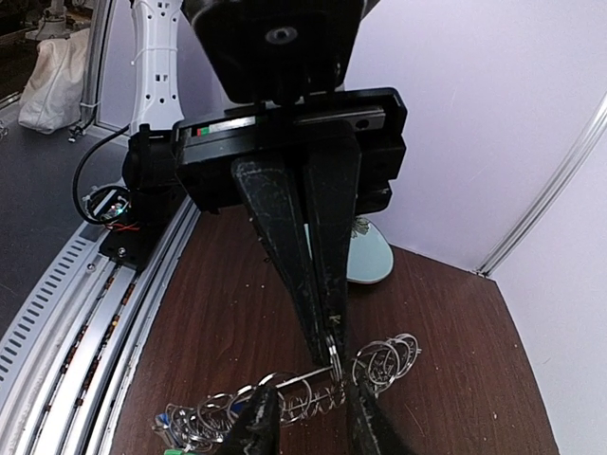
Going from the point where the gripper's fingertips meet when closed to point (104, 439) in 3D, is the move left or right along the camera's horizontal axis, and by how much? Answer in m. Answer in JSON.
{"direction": "left", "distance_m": 0.193}

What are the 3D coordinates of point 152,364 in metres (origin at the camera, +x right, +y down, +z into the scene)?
(-0.167, 0.149, 0.296)

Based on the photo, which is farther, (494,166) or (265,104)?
(494,166)

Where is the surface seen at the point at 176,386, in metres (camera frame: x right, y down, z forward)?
(-0.137, 0.169, 0.290)

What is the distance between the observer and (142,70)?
31.8cm

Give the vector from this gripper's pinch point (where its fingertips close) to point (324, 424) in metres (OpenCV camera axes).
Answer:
(0.018, 0.171, 0.226)

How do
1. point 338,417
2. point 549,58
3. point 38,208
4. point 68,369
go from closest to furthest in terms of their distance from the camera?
1. point 68,369
2. point 338,417
3. point 38,208
4. point 549,58

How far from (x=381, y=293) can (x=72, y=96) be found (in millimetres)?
682

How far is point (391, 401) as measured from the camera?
37.0cm

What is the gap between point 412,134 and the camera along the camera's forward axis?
0.575 meters

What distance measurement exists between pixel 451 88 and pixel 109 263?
24.40 inches

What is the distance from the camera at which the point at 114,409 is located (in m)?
0.240

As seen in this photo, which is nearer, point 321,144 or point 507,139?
point 321,144

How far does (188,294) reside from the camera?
1.255ft

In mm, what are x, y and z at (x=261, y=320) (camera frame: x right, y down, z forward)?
(-59, 122, 396)

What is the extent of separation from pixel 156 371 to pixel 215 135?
0.939 ft

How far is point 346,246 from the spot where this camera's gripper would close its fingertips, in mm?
52

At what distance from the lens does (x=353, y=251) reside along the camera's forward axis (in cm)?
56.8

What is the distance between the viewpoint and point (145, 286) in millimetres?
362

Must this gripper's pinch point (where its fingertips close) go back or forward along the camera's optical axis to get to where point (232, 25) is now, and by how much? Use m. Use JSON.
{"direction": "back", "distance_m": 0.037}

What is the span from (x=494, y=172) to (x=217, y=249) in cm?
57.8

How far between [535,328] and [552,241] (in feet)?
0.662

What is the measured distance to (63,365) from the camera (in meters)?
0.243

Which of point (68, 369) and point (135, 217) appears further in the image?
point (135, 217)

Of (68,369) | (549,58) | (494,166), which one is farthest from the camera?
(494,166)

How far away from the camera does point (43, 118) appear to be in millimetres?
431
